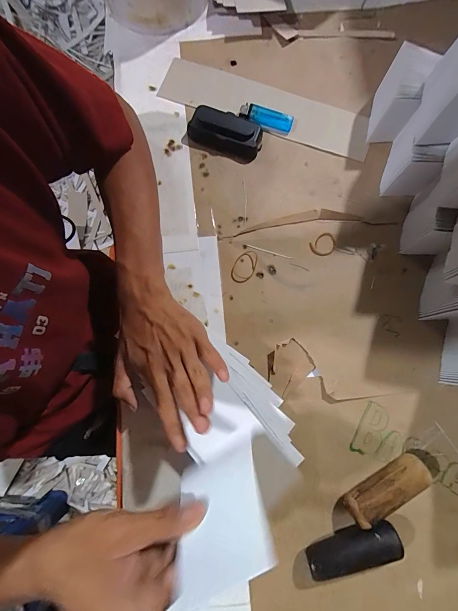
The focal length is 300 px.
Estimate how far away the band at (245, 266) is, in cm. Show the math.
Endpoints: (252, 251), (237, 283)
Real size ≈ 5.0 cm
Size in pixels = sqrt((252 - 237)^2 + (283 - 251)^2) = 35 px
Distance = focal length * real size / size in pixels = 300 * 5.0 / 35 = 42.9 cm
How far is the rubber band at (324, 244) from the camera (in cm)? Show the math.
Endpoints: (308, 244), (335, 244)
Real size ≈ 3.8 cm
Size in pixels = 335 - 308 = 27 px
Distance = focal length * real size / size in pixels = 300 * 3.8 / 27 = 42.2 cm
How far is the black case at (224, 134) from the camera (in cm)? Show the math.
Endpoints: (188, 122), (261, 147)
Real size ≈ 11.4 cm
Size in pixels = sqrt((261 - 188)^2 + (147 - 122)^2) = 77 px
Distance = focal length * real size / size in pixels = 300 * 11.4 / 77 = 44.4 cm
